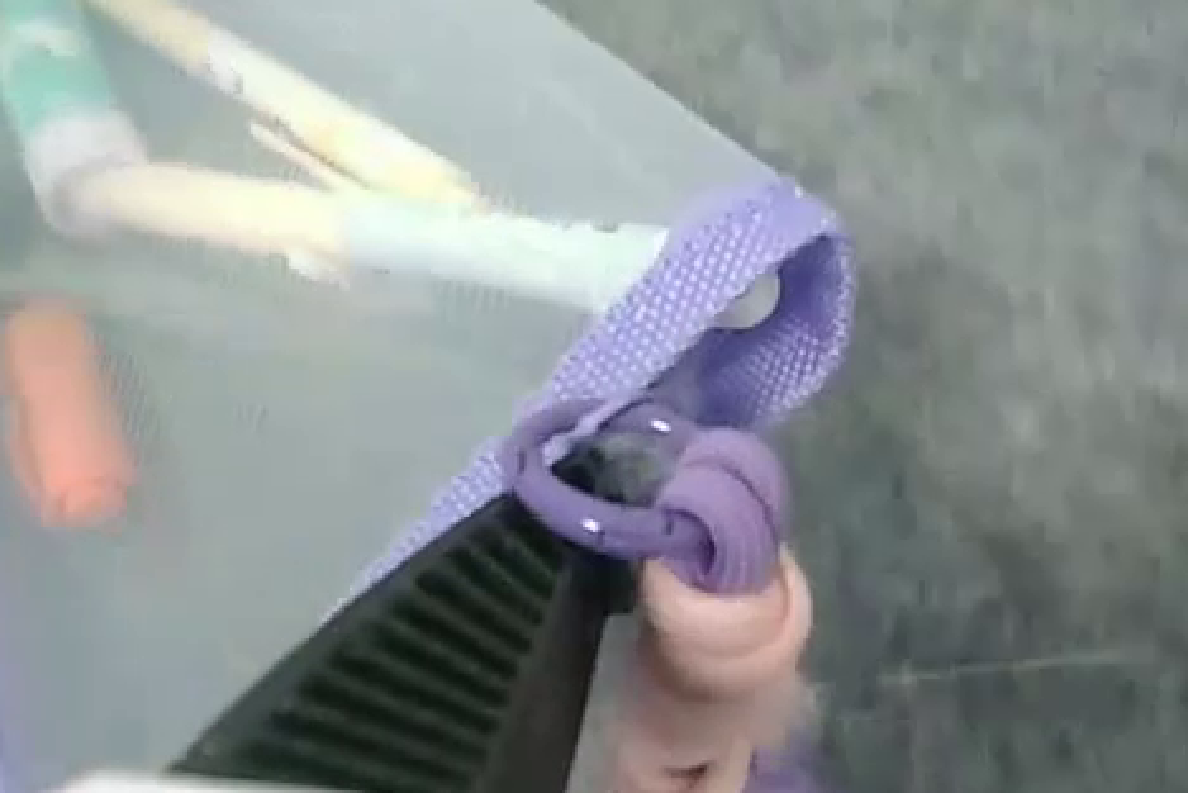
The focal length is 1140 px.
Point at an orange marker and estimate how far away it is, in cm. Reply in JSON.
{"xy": [56, 411], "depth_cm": 18.1}
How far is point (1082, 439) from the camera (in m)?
0.217
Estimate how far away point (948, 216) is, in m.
0.240
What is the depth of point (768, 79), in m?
0.255
